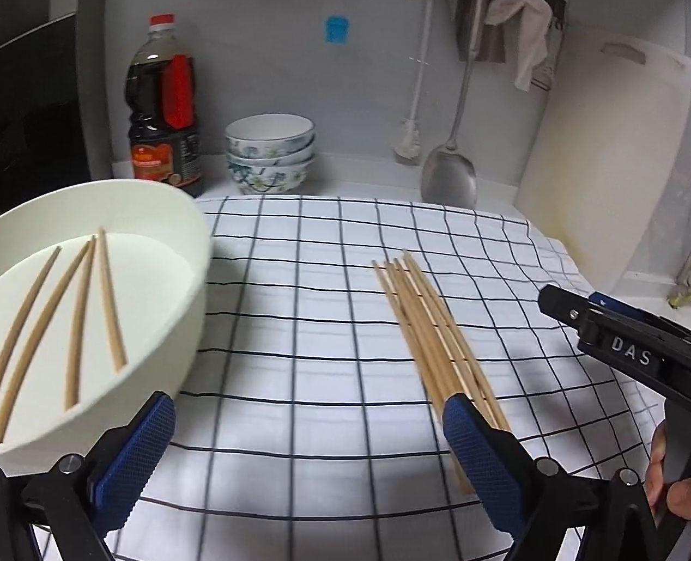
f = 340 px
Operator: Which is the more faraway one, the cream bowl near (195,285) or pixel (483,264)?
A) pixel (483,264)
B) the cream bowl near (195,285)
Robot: A) pixel (483,264)
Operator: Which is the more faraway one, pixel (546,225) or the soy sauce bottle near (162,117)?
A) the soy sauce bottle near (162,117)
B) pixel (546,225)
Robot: B) pixel (546,225)
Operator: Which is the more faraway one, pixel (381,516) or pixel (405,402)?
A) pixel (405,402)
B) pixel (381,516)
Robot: A) pixel (405,402)
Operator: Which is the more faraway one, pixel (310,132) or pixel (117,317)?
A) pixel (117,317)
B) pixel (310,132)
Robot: B) pixel (310,132)
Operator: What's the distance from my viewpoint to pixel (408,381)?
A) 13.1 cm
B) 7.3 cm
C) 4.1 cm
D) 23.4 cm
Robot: D) 23.4 cm
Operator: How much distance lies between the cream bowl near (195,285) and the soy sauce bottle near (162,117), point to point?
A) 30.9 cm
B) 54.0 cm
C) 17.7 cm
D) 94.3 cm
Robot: A) 30.9 cm
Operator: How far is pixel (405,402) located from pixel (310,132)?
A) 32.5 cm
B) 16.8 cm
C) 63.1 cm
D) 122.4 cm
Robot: A) 32.5 cm
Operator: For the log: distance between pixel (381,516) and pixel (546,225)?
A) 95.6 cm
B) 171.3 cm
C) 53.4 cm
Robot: C) 53.4 cm
